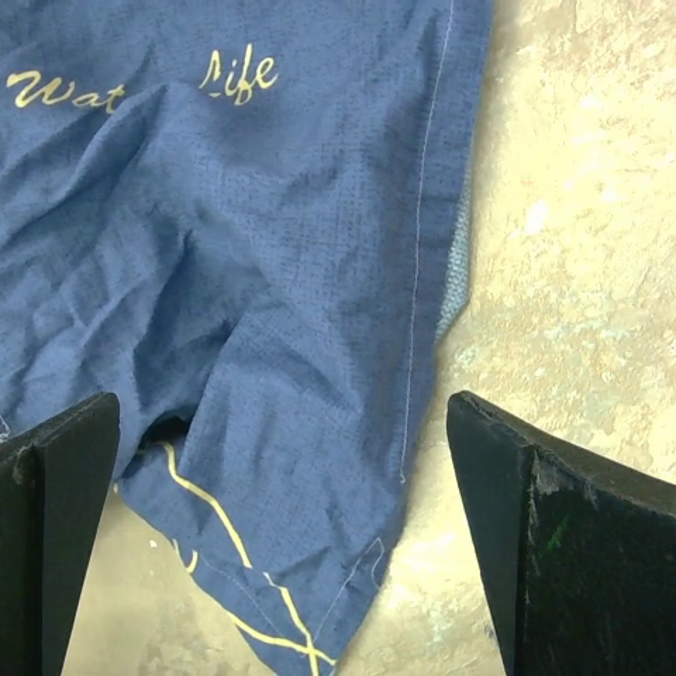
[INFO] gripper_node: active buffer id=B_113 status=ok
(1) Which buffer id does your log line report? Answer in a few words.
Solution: B_113
(2) Does the end effector have to travel left to line up with the point seen at (348, 642)? Format: JSON
Solution: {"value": false}
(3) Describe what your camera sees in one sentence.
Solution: A crumpled blue cloth with yellow lettering and yellow lines lies on a mottled cream and beige surface, with my two dark gripper fingers at the lower left and right.
(4) How much distance separates the camera from the point seen at (348, 642) (centimetres)? Format: JSON
Solution: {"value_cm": 30.1}
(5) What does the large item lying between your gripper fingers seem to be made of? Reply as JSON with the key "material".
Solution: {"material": "woven fabric"}
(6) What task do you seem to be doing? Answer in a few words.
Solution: Probably handling or picking up cloth
